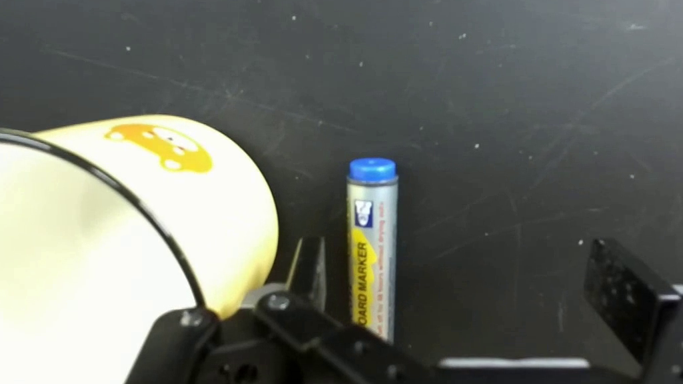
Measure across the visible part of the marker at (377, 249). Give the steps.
Physical span ~ 1.8 cm
Edges: (348, 249), (396, 249)
Apparent span = 396 - 348 = 48 px
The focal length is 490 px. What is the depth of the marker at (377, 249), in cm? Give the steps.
Distance from the camera = focal length * physical span / apparent span = 490 * 1.8 / 48 = 18.4 cm
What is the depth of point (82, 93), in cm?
19.3
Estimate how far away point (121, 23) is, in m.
0.184
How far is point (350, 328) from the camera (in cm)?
9.8
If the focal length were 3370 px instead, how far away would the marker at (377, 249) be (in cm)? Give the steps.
Distance from the camera = focal length * physical span / apparent span = 3370 * 1.8 / 48 = 126.4 cm
